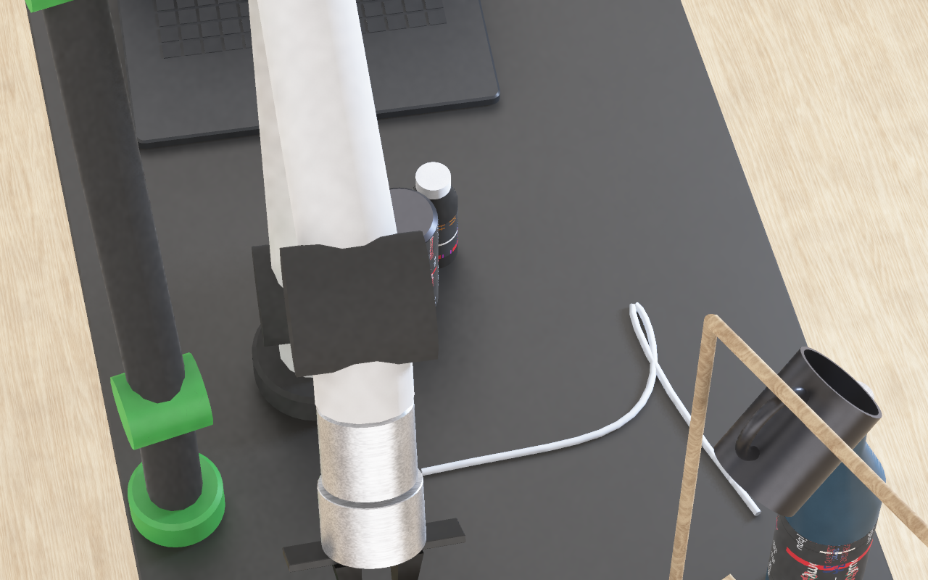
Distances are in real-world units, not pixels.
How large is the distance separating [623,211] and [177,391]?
0.517 m

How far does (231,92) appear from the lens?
8.487 feet

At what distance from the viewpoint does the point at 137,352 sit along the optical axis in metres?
2.152

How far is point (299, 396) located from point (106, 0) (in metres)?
0.517

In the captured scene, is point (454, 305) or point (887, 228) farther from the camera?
point (887, 228)

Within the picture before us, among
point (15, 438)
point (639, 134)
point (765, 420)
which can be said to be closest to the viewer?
point (765, 420)

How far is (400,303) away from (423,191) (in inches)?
25.49

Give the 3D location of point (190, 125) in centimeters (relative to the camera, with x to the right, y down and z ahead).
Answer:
(-24.7, -14.9, 256.5)

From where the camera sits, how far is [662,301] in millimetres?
2473

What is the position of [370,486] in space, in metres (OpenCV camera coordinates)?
(-0.060, 0.127, 1.834)

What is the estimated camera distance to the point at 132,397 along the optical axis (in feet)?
7.164

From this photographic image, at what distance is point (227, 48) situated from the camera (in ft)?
8.577

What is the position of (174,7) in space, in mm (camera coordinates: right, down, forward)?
(-269, -263, 2643)

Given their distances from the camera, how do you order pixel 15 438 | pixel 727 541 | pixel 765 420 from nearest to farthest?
1. pixel 765 420
2. pixel 727 541
3. pixel 15 438

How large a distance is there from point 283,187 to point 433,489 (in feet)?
1.096

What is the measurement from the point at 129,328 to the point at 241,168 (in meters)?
0.442

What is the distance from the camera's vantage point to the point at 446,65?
260.6cm

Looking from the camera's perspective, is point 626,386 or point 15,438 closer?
point 626,386

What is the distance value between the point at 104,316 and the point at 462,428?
330mm

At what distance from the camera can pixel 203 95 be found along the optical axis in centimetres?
258.5

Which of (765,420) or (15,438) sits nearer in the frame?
(765,420)

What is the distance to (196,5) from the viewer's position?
2.645m

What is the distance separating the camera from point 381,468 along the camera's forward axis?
1.830 metres
